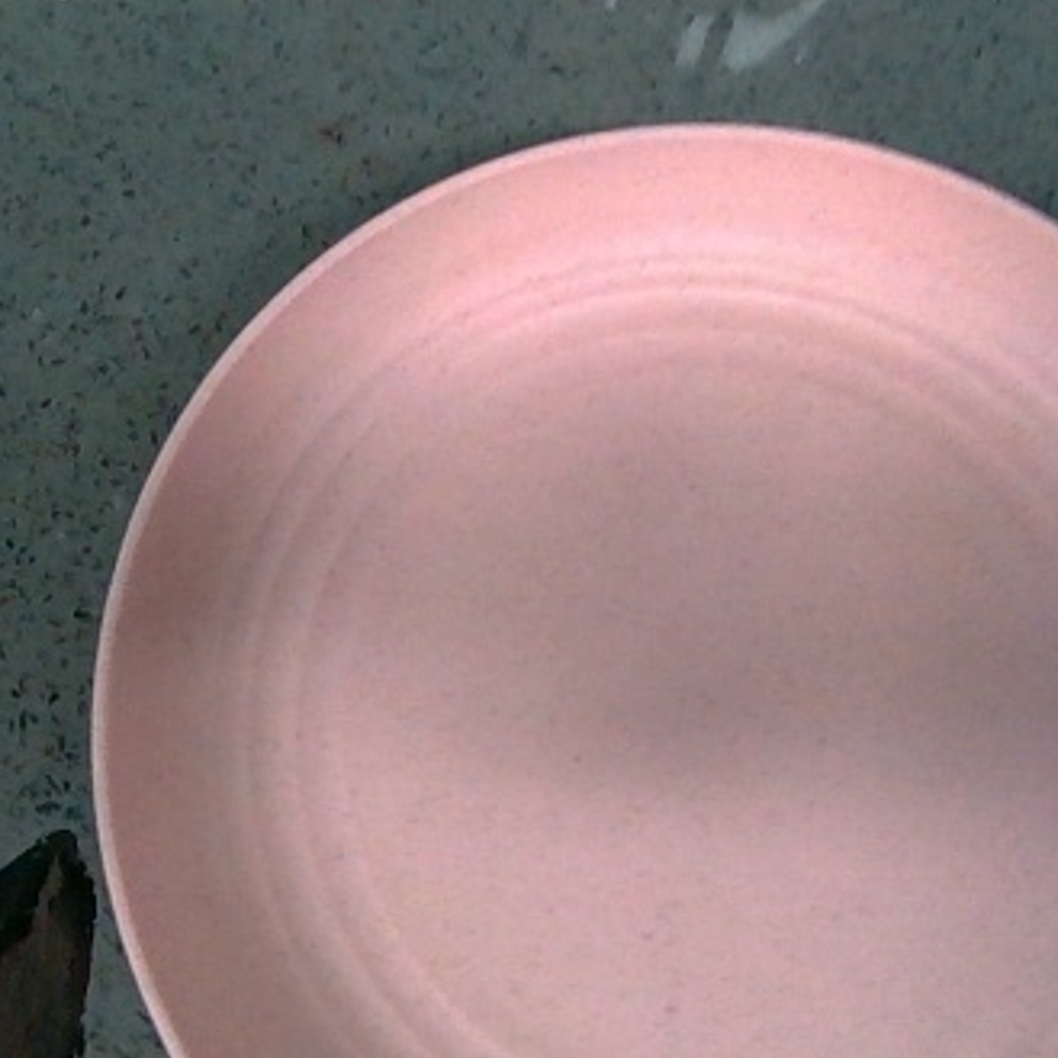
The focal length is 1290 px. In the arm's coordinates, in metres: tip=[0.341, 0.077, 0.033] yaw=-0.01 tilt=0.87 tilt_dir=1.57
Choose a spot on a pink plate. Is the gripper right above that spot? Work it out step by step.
Pink plate: pixel (712, 593)
Going straight down, the gripper lands at: (542, 993)
Offset right in the picture ≈ 0.032 m
Offset up in the picture ≈ 0.075 m
Picture right, in the arm's axes = (cos(yaw), sin(yaw)) = (cos(-0.01), sin(-0.01)) = (1.000, -0.010)
Picture up, in the arm's axes = (-sin(yaw), cos(yaw)) = (0.010, 1.000)
Move = offset right × picture right + offset up × picture up = 0.032 × (1.000, -0.010) + 0.075 × (0.010, 1.000) = (0.033, 0.075) m
New position = tip + move = (0.341, 0.077) + (0.033, 0.075) = (0.374, 0.152) m
Length of the move = √(0.033² + 0.075²) = 0.082 m
Lined up (within 0.02 m)? 0.082 ≥ 0.02, so no
